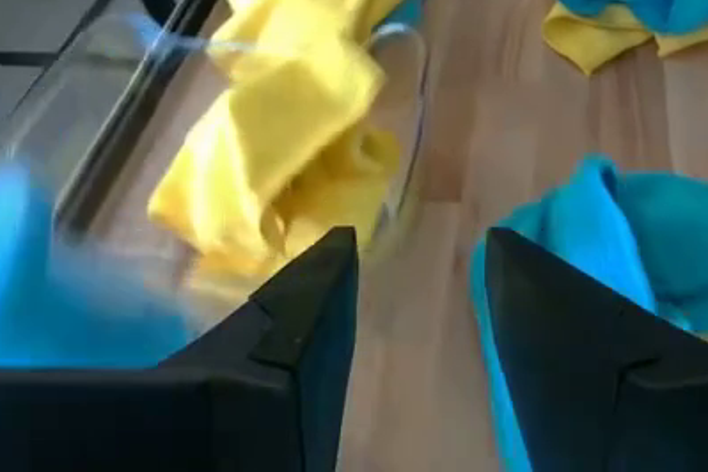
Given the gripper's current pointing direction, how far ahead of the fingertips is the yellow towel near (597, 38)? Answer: 354 mm
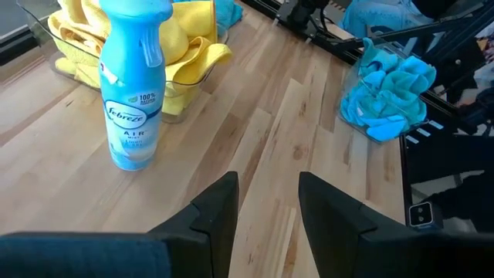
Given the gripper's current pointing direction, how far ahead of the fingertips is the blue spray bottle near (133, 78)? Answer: 117 mm
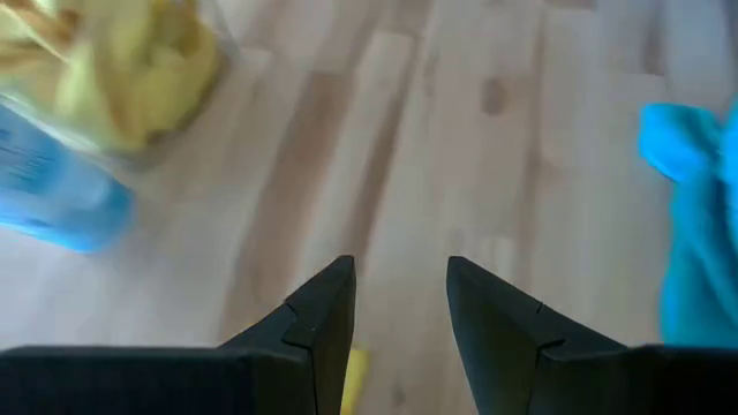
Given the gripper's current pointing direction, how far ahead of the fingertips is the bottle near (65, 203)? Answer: 117 mm
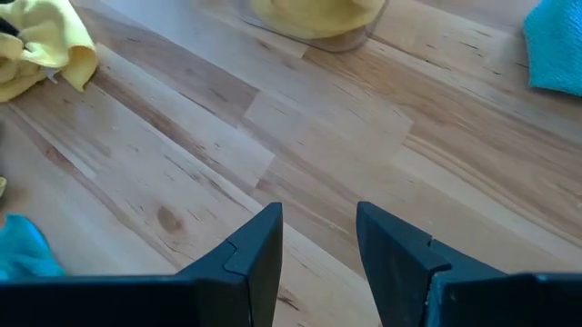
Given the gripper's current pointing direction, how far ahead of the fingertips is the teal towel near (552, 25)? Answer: 125 mm
